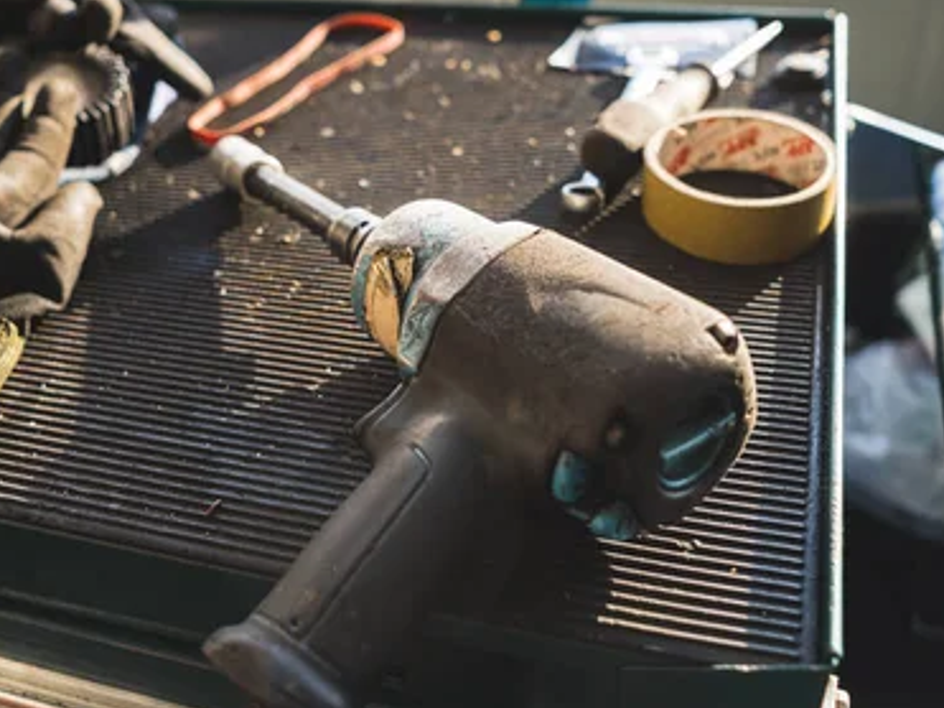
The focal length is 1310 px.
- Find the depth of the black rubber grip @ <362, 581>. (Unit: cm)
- The black rubber grip @ <362, 581> sits about 46.8 centimeters away.
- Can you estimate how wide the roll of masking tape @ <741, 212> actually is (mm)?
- roughly 98 millimeters
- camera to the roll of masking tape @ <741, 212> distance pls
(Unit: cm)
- About 64.4 centimeters from the camera.
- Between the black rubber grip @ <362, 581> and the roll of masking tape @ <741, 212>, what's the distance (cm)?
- My estimate is 29.1 centimeters.
